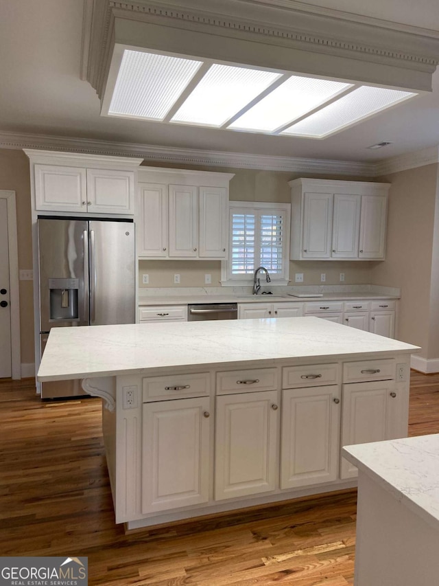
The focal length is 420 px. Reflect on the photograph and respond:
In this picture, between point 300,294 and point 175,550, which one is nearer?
point 175,550

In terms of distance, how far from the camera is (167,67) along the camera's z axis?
201cm

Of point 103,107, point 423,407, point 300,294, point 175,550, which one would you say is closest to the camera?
point 175,550

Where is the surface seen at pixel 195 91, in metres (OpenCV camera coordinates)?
(-0.13, -1.04, 2.20)

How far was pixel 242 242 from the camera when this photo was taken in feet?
17.7

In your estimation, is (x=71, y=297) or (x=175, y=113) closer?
(x=175, y=113)

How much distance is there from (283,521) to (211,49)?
2.42 m

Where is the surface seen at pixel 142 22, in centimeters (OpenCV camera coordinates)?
(-35, -123, 193)

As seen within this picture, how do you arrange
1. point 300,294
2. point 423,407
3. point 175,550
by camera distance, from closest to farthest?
point 175,550 → point 423,407 → point 300,294

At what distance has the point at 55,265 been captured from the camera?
403 centimetres

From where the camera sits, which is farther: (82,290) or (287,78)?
(82,290)

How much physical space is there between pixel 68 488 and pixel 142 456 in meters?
0.81

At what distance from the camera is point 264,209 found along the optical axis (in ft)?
17.9

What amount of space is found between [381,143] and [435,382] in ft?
9.00

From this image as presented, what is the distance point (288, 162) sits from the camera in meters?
5.45

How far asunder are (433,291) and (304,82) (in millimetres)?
3715

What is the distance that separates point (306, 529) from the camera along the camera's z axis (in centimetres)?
224

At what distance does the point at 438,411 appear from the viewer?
155 inches

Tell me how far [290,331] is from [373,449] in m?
1.74

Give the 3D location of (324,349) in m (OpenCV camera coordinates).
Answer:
(0.60, 0.32, 2.44)

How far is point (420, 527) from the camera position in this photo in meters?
0.99

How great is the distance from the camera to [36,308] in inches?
163

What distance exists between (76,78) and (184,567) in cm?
308
